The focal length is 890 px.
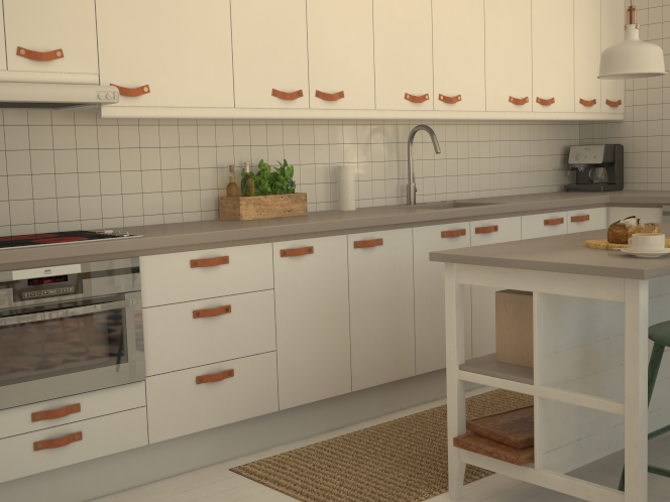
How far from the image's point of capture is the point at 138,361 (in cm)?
320

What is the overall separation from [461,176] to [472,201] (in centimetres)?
27

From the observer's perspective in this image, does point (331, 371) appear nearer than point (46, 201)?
No

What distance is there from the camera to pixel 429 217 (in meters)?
4.13

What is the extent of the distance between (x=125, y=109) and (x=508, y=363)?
169 centimetres

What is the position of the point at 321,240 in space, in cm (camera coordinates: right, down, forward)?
(-6, -4, 375)

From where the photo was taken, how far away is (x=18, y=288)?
9.52 feet

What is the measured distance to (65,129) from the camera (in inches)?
140

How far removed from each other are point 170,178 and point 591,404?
2.08m

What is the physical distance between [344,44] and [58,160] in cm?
138

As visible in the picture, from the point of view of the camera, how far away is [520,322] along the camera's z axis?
2987 mm

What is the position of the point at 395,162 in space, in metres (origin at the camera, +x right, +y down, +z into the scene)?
(0.32, -0.47, 4.79)

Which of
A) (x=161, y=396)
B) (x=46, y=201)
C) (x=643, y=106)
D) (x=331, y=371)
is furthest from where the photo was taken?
(x=643, y=106)

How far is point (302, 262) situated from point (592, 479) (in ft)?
4.58

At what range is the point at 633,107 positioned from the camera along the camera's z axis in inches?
220

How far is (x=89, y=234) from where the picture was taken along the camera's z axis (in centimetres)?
335

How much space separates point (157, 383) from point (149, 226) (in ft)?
2.52

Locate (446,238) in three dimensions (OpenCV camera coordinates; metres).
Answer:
(0.53, -0.06, 4.26)

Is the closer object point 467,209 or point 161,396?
point 161,396

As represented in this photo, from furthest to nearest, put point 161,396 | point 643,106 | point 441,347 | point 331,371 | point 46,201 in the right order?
point 643,106, point 441,347, point 331,371, point 46,201, point 161,396

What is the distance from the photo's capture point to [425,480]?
3.28 metres

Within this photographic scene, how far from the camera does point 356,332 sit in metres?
3.92
